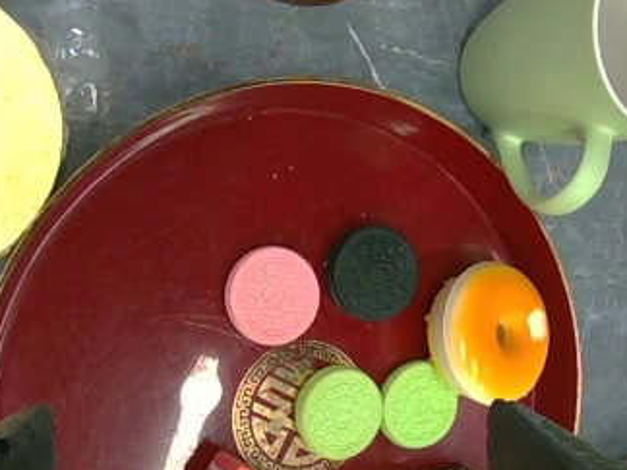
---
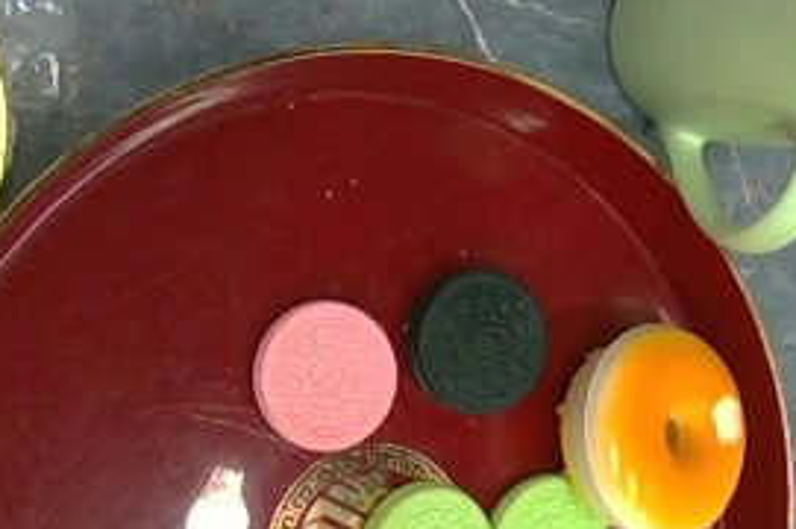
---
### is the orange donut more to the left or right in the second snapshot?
Right

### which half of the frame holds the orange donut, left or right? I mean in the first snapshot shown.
Right

